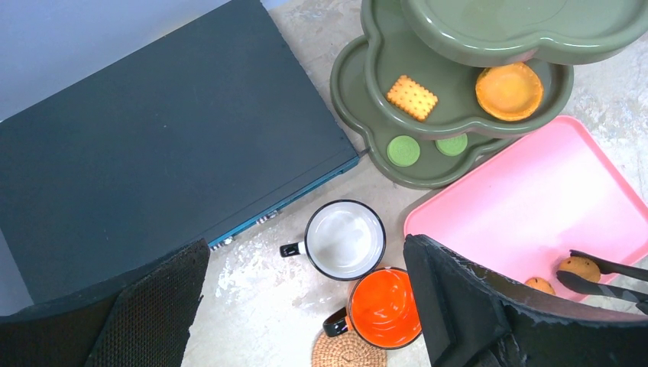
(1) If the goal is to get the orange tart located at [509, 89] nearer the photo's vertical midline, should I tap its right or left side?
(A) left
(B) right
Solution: (B)
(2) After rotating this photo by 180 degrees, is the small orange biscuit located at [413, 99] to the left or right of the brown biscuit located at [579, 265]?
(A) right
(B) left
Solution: (A)
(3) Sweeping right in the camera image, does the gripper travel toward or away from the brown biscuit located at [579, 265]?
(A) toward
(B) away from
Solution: (A)
